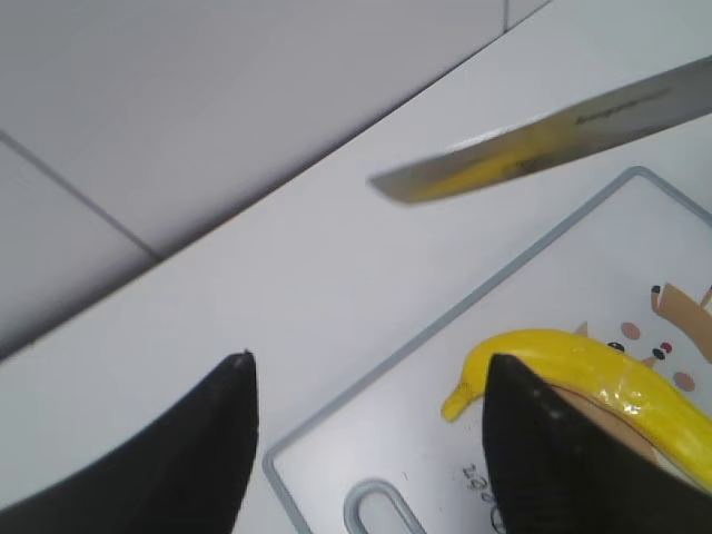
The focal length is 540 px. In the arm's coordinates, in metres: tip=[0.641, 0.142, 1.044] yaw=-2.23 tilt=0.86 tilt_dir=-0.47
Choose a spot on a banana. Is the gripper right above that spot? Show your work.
Banana: at (576, 364)
Where the gripper would land: (450, 493)
Error right in the image ≈ 0.084 m
Error up in the image ≈ 0.069 m
Image right, in the arm's axes = (cos(yaw), sin(yaw)) = (cos(-2.23), sin(-2.23)) = (-0.612, -0.790)
Image up, in the arm's axes = (-sin(yaw), cos(yaw)) = (0.790, -0.612)
Move = error right · image right + error up · image up = 0.084 · (-0.612, -0.790) + 0.069 · (0.790, -0.612) = (0.003, -0.109) m
Target = tip + move = (0.641, 0.142) + (0.003, -0.109) = (0.644, 0.033) m
Distance to move = √(0.003² + (-0.109)²) = 0.109 m
Lined up (within 0.02 m)? 0.109 ≥ 0.02, so no
